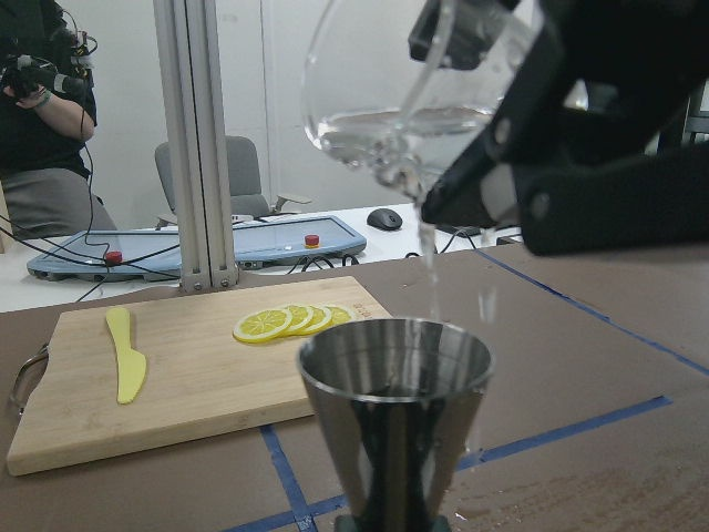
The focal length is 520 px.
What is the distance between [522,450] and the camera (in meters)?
0.374

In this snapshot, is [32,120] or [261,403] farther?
[32,120]

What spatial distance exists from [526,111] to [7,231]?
51.23 inches

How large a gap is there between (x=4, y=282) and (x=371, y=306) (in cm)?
75.7

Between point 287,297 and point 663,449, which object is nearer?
point 663,449

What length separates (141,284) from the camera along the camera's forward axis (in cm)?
92.3

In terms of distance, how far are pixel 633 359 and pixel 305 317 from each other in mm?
321

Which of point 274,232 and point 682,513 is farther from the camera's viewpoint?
point 274,232

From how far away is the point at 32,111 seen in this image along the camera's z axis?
4.384 feet

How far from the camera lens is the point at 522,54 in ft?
0.384

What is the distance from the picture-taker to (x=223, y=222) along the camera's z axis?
61.4cm

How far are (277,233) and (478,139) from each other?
1.033m

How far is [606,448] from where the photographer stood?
377mm

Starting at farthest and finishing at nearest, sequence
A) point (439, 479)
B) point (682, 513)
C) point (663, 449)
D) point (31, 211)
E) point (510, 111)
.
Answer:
point (31, 211), point (663, 449), point (682, 513), point (439, 479), point (510, 111)

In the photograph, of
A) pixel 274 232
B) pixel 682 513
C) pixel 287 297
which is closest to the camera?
pixel 682 513

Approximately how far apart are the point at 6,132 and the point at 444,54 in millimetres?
1528

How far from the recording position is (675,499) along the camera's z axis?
13.03 inches

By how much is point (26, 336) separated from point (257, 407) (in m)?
0.300

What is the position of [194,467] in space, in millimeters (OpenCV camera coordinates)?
(-111, 137, 355)

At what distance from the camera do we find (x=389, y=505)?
0.419ft

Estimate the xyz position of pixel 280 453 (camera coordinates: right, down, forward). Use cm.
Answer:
(-5.3, 13.2, 36.9)

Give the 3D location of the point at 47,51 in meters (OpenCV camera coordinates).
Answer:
(-0.629, -0.444, 1.047)

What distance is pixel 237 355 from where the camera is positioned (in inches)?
18.32
